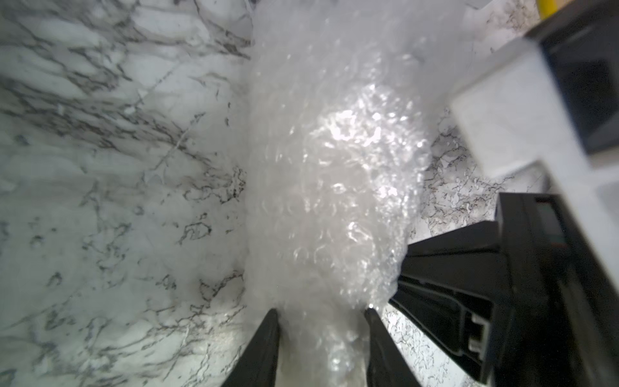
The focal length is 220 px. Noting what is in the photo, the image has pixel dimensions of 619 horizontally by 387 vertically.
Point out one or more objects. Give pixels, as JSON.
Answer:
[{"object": "bubble wrap", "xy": [335, 187]}]

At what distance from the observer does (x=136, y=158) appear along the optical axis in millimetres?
103

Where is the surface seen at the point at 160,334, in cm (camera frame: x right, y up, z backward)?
(-7.8, -6.5, -10.9)

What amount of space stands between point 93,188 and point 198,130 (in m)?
0.05

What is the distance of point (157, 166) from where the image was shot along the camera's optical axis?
0.349ft

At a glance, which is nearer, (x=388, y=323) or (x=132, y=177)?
(x=132, y=177)

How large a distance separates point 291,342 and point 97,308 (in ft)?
0.30

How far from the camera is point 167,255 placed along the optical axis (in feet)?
0.36

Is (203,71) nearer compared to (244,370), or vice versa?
(244,370)

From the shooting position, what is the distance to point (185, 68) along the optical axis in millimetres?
110

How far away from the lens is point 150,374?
0.11m

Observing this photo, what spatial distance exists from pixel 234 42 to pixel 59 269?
0.13 m

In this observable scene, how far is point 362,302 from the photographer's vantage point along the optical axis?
9.2cm

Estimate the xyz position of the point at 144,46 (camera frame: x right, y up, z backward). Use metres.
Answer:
(-0.081, 0.067, -0.102)

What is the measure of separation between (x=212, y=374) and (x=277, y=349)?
0.223 feet

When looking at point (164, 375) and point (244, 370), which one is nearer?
point (244, 370)

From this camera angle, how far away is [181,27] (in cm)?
10.8

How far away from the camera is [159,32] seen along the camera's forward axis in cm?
10.5
